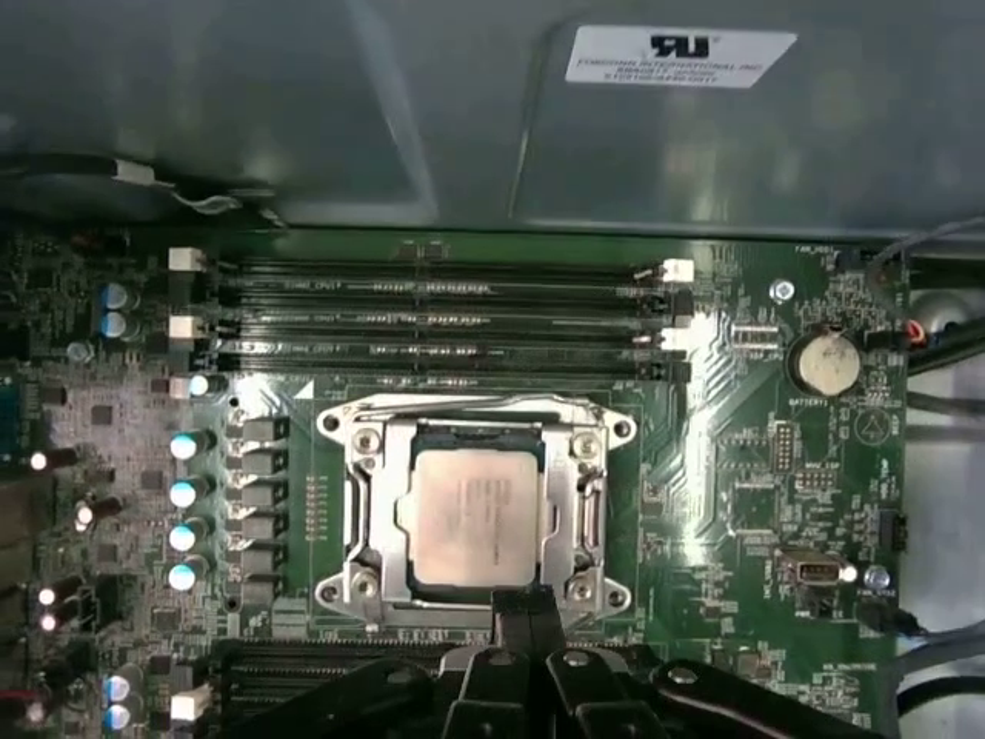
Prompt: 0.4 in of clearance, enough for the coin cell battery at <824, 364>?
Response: No

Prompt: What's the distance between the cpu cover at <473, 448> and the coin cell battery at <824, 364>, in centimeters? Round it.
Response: 12 cm

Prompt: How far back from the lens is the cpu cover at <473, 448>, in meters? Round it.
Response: 0.19 m

